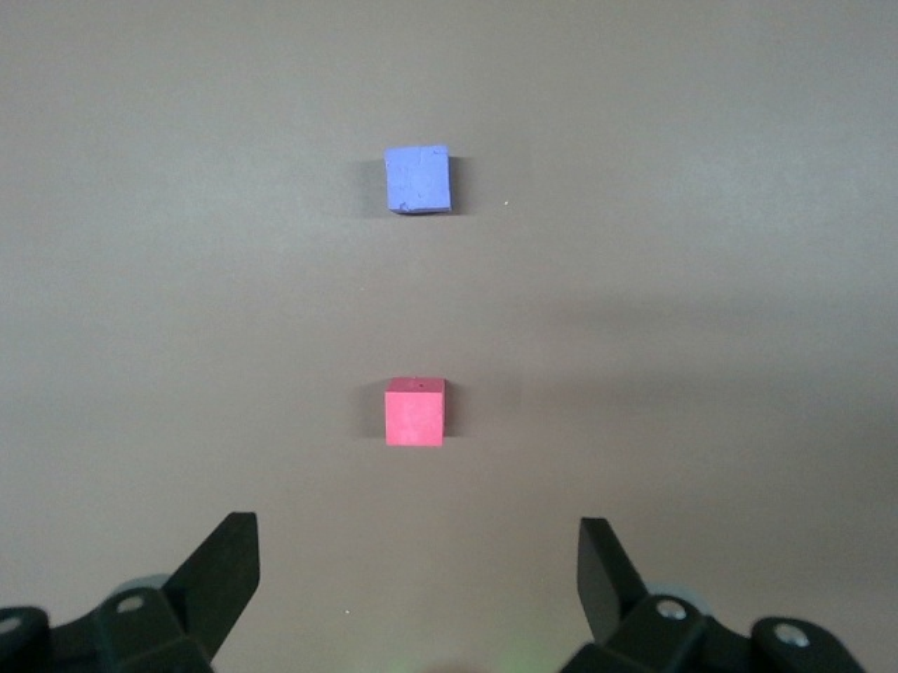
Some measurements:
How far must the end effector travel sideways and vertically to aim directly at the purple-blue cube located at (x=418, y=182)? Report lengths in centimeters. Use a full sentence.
Lining up the fingers on the purple-blue cube located at (x=418, y=182) means moving them 2.4 centimeters to the left and 18.5 centimeters up.
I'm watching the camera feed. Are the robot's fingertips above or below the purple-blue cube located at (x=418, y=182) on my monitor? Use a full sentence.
The robot's fingertips appear below the purple-blue cube located at (x=418, y=182) in the frame.
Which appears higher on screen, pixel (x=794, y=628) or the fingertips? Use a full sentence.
In the image, the fingertips appear higher than pixel (x=794, y=628).
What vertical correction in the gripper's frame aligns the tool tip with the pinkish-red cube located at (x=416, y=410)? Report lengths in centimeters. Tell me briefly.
It's 4.4 centimeters down.
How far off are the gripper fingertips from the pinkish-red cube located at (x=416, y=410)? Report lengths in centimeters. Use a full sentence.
The gap between the jaw tips and the pinkish-red cube located at (x=416, y=410) is about 40.7 centimeters.
